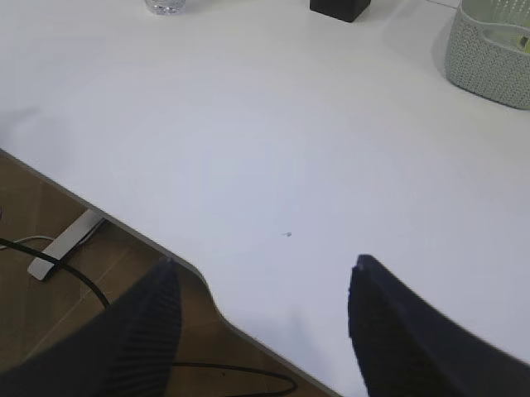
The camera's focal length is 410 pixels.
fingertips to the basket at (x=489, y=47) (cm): 45.0
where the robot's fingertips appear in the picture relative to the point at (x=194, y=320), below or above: above
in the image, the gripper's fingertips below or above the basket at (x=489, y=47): below
